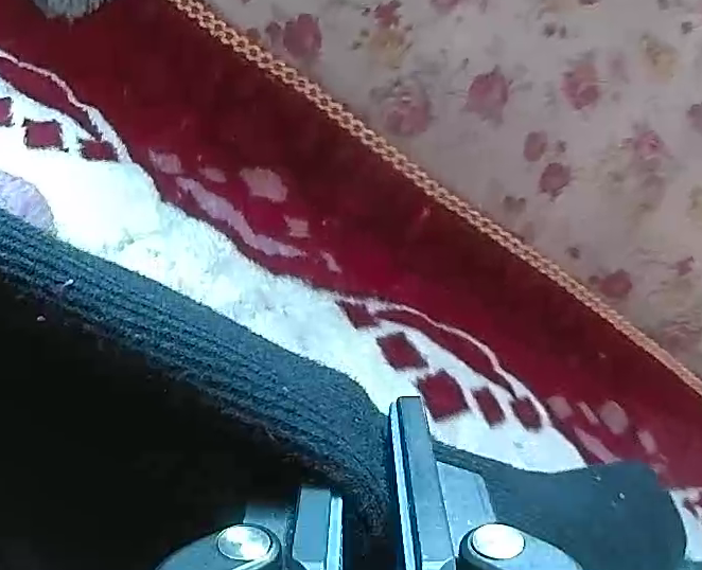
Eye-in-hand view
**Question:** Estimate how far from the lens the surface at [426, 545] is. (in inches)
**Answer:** 3.3 inches.

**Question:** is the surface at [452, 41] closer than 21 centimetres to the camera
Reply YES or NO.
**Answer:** NO.

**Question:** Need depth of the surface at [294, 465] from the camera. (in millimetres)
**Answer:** 102 millimetres.

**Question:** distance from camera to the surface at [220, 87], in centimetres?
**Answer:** 34.8 centimetres.

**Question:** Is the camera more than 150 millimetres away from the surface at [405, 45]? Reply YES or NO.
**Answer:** YES.

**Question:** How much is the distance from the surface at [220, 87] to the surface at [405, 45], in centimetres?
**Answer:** 10.8 centimetres.

